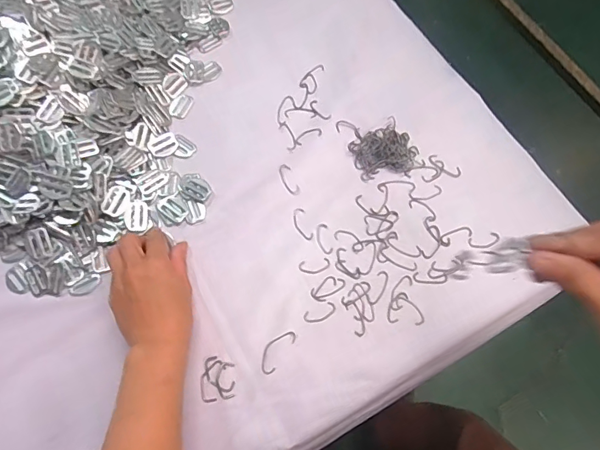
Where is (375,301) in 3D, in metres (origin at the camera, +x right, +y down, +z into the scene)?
(0.076, 0.076, 0.436)

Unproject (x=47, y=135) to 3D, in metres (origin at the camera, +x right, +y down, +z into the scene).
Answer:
(-0.274, -0.097, 0.474)

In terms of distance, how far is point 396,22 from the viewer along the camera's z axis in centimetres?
56.5

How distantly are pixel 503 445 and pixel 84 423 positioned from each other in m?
0.536

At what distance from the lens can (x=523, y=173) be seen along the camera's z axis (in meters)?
0.492

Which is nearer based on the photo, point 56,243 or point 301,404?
point 301,404

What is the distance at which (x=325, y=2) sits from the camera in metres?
0.586

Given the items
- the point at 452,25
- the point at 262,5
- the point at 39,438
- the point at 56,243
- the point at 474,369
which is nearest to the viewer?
the point at 39,438

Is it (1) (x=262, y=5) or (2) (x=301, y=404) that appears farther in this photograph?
(1) (x=262, y=5)

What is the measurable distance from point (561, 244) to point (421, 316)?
0.674 ft

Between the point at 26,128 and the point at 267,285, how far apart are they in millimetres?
314

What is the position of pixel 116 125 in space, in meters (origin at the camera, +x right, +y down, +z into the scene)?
(-0.209, -0.113, 0.496)

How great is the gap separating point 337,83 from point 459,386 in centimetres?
95.0

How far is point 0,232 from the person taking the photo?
460 mm

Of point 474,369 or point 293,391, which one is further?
point 474,369

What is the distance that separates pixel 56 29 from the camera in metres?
0.516

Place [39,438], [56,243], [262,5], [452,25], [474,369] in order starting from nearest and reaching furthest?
[39,438]
[56,243]
[262,5]
[474,369]
[452,25]

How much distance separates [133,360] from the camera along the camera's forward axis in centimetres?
35.9

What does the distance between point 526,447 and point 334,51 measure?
1107 mm

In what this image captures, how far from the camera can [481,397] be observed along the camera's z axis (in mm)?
1153

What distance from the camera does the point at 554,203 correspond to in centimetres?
47.4

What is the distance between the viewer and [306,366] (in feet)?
1.365

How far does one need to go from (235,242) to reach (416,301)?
196 mm
